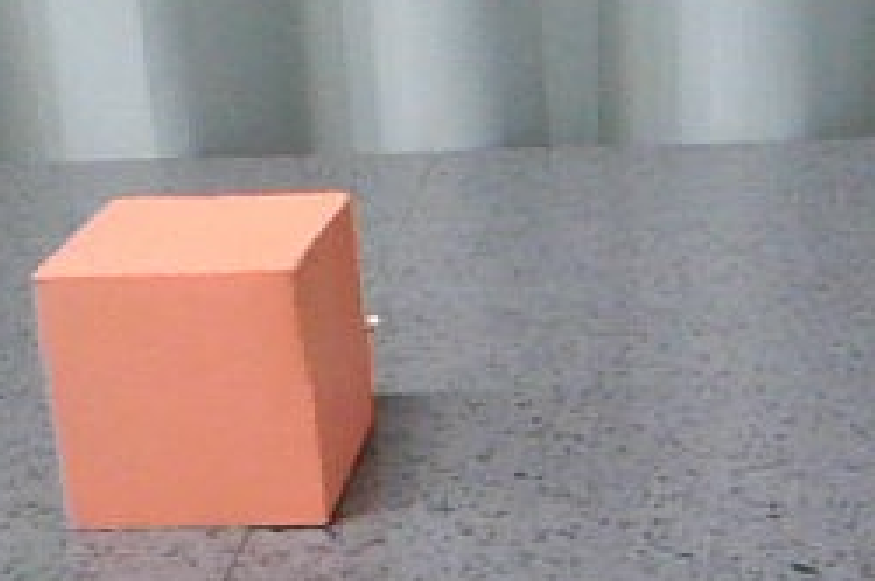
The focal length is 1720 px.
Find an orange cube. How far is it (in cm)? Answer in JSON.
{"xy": [201, 358], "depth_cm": 38.2}
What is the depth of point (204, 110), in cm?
72.2
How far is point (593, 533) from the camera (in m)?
0.383
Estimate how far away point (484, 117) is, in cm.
71.1
